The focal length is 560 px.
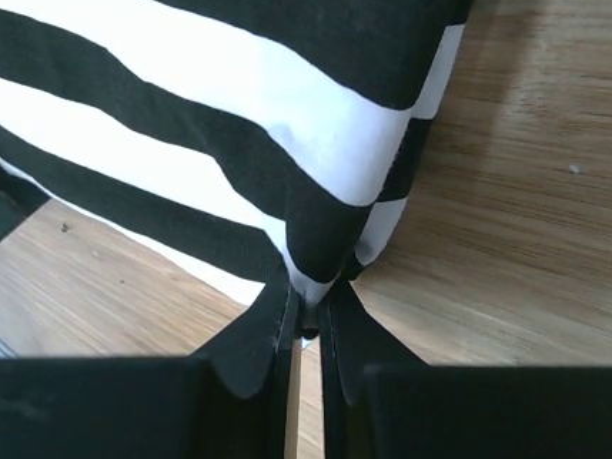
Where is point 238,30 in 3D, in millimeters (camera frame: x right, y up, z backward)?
(-13, 39, -108)

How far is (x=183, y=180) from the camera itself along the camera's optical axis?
0.143 meters

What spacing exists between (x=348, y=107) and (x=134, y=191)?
0.278 feet

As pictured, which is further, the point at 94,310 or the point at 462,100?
the point at 94,310

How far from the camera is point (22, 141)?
0.592ft

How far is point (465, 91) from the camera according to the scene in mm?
103

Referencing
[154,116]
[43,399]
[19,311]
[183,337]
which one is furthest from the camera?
[19,311]

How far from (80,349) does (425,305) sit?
30.1cm

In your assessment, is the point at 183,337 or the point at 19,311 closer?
the point at 183,337

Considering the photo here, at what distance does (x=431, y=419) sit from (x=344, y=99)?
0.232ft

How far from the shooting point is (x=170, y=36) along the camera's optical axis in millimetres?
121

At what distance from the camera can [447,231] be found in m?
0.122

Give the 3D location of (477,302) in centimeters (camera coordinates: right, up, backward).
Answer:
(3.9, -1.7, -12.6)

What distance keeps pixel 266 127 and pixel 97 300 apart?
0.227m

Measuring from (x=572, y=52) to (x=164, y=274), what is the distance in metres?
0.182

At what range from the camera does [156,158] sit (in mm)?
146

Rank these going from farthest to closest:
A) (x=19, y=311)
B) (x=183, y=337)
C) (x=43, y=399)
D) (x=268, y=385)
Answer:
1. (x=19, y=311)
2. (x=183, y=337)
3. (x=268, y=385)
4. (x=43, y=399)

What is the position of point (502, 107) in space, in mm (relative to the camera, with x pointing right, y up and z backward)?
(36, 22, -100)

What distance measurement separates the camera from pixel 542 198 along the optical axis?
0.103 m

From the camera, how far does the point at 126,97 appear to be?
14.2 cm

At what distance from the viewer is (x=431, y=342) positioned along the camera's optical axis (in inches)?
5.60

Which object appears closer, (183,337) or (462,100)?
(462,100)
